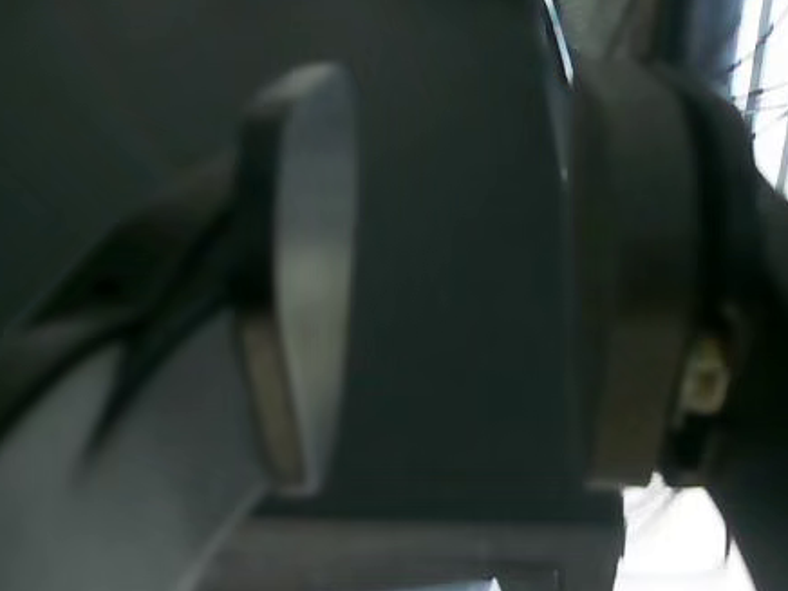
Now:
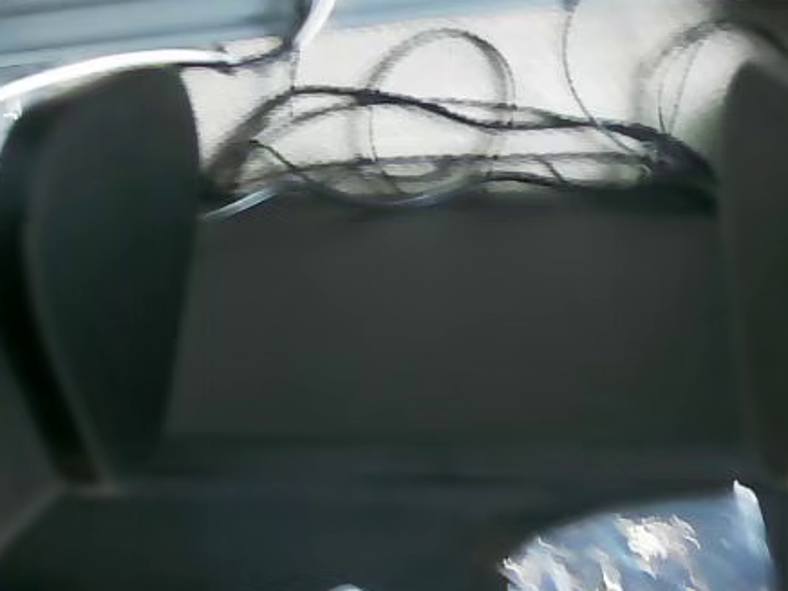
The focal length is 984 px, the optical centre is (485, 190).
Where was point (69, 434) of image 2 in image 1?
on the gripper
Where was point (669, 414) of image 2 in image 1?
[386, 406]
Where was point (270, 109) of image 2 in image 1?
out of view
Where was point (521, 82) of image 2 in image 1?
out of view
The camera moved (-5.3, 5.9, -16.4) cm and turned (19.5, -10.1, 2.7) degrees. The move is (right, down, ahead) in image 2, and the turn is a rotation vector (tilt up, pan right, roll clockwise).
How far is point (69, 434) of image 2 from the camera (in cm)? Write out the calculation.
Match in image 1: it moves with the camera, so can't triangulate
Depth by eye ≈ 8.9 cm
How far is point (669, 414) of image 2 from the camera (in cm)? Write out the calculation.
Match in image 1: (386, 406)
Lens distortion: small
With the camera's turn undone = (386, 406) rotated by (-19.5, 10.1, -2.7) degrees = (581, 803)
Parallax in y = 803 - 414 = 389 px
Pixels from centre = 803 - 190 = 613 px
Depth = (focal length × move down - pixels from centre × move ahead) / parallax = (984 × 5.9 - 613 × (-16.4)) / 389 = (5805.6 - (-10053.2)) / 389 = 15858.8 / 389 = 40.8 cm
